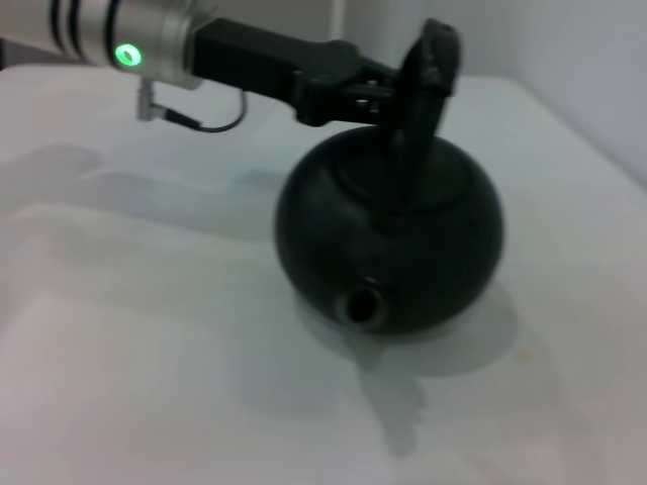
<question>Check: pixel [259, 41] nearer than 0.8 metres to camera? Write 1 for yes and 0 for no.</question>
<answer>1</answer>
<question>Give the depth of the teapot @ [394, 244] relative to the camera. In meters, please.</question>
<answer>About 0.29 metres</answer>
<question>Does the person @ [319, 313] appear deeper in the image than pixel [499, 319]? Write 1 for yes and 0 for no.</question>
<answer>I can't spot any person.</answer>
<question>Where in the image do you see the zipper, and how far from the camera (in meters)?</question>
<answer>I don't see the zipper anywhere in the frame.</answer>
